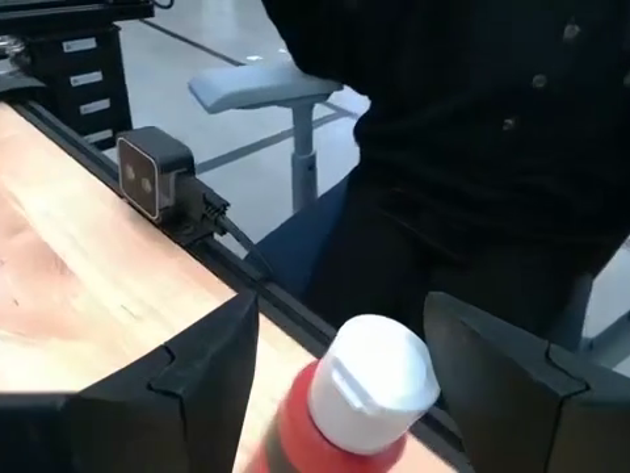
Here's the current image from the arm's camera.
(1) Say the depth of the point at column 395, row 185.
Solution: 24.2in
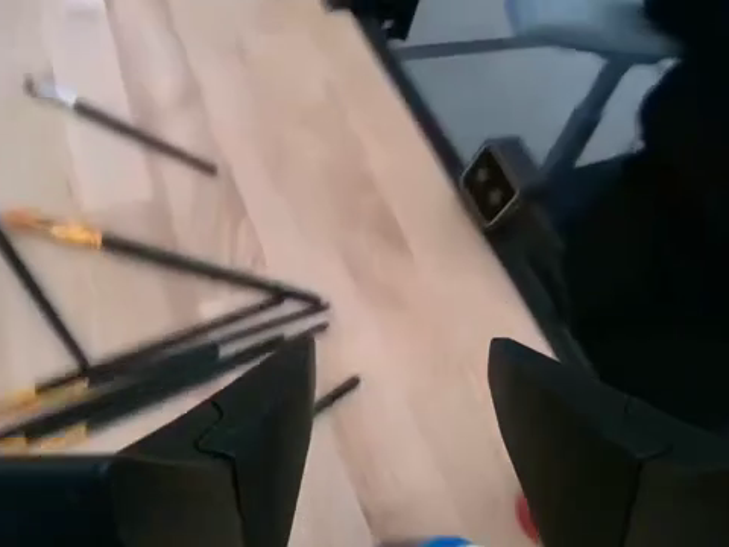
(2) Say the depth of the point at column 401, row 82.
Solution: 16.1in
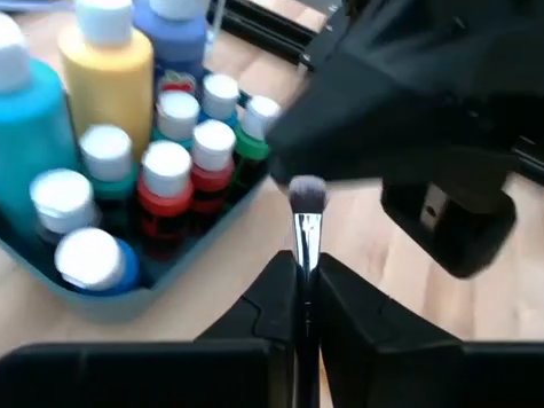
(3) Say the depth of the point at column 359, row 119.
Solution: 3.8in
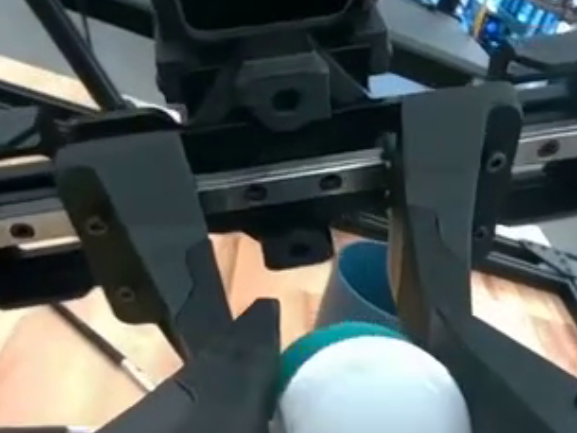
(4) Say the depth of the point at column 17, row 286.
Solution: 7.0in
